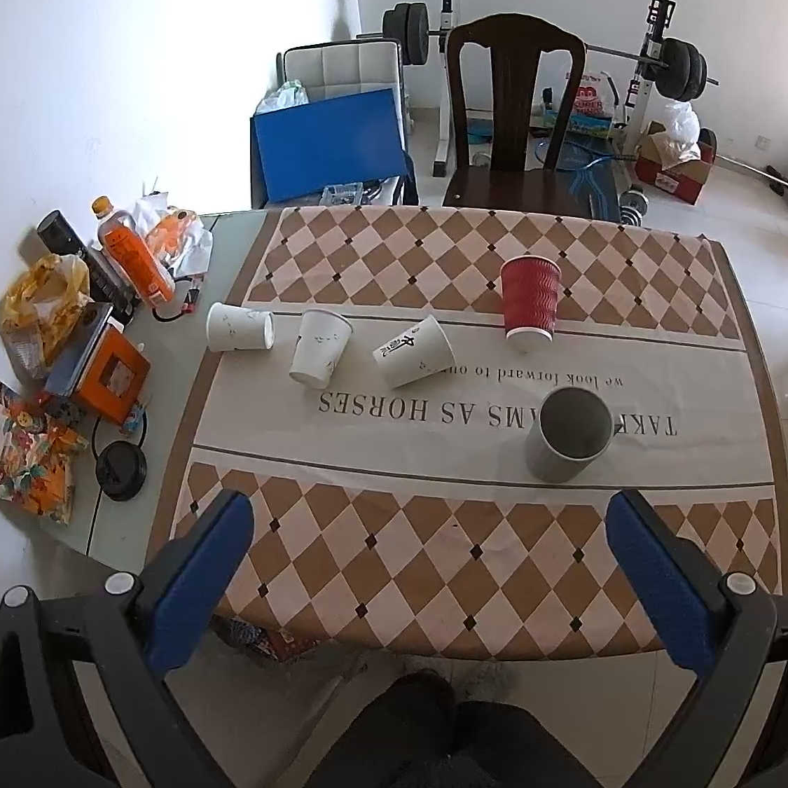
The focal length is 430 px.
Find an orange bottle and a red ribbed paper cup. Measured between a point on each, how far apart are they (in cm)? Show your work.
Orange bottle: at (134, 253), depth: about 55.7 cm
Red ribbed paper cup: at (529, 303), depth: about 55.3 cm
Offset across the image: about 61.5 cm
Depth offset = 55.7 - 55.3 = 0.4 cm
Straight-line distance = sqrt(offset across the image^2 + depth offset^2) = sqrt(61.5^2 + 0.4^2) = 61.5 cm
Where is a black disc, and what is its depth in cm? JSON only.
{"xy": [121, 470], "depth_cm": 49.0}
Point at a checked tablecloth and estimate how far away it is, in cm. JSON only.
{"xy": [410, 557], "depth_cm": 45.9}
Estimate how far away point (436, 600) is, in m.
0.432
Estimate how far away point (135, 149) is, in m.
0.640
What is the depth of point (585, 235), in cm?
71.3
